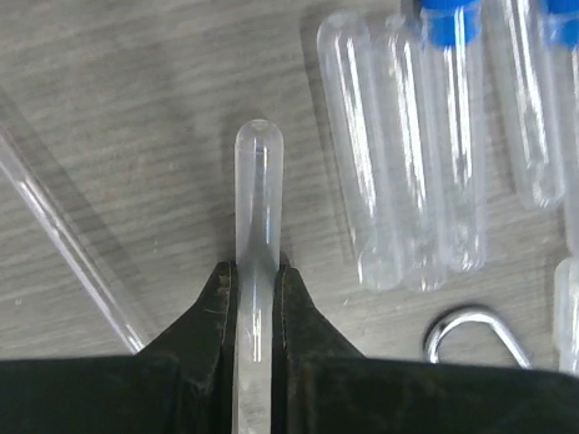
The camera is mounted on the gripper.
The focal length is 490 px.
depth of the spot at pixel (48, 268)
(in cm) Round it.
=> ~14 cm.
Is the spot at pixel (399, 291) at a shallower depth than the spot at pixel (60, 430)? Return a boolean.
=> False
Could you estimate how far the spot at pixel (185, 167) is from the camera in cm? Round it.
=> ~13 cm.
